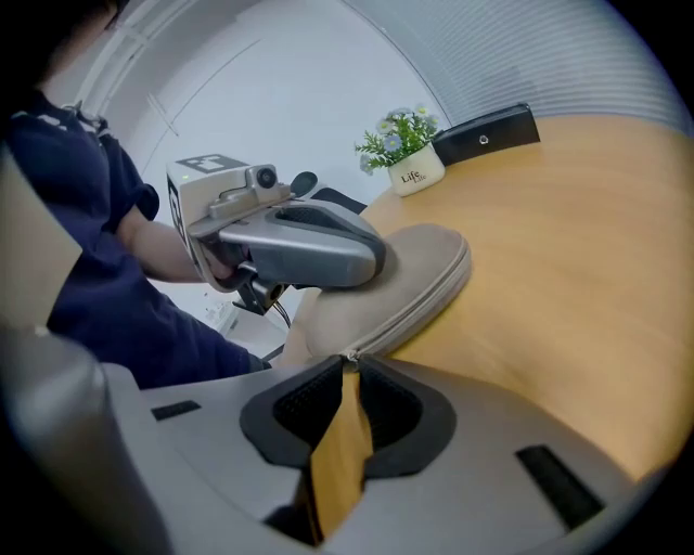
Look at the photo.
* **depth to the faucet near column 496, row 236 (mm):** No faucet visible
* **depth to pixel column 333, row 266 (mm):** 83
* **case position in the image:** column 418, row 285
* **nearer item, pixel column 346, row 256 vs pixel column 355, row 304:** pixel column 346, row 256
